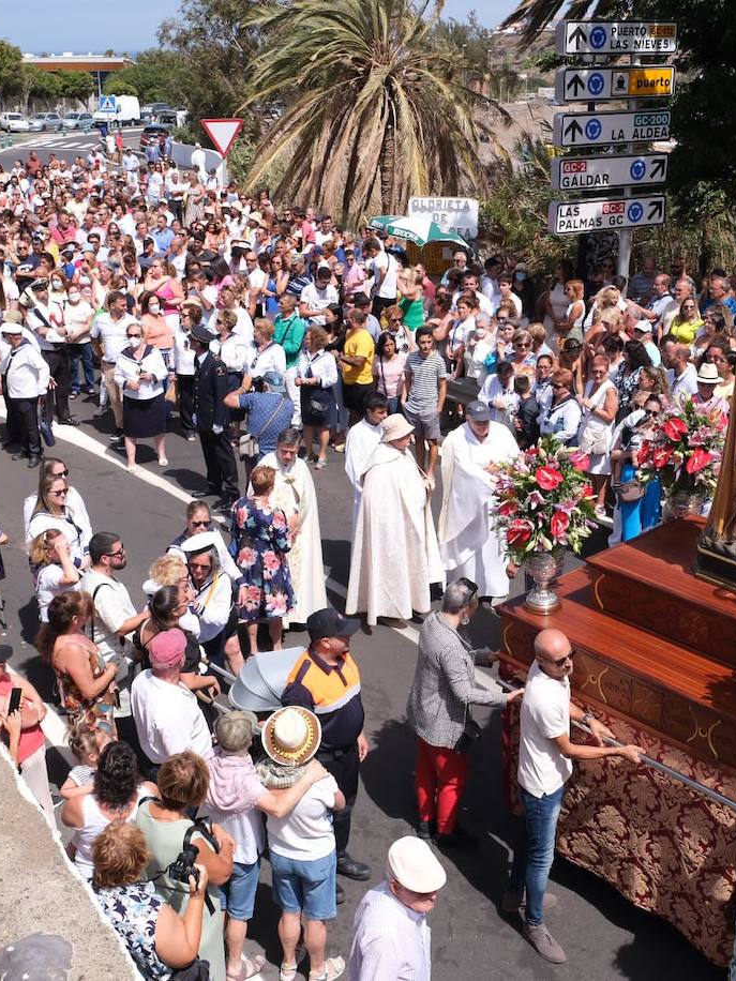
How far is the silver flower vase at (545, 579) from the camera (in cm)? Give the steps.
Endpoints: (543, 552), (543, 615)
True size ~ 35.7 cm
Size in the image = 615 - 552 = 63 px
Focal length ~ 1160 px
Distance = focal length * true size / size in the image = 1160 * 35.7 / 63 = 657.3 cm
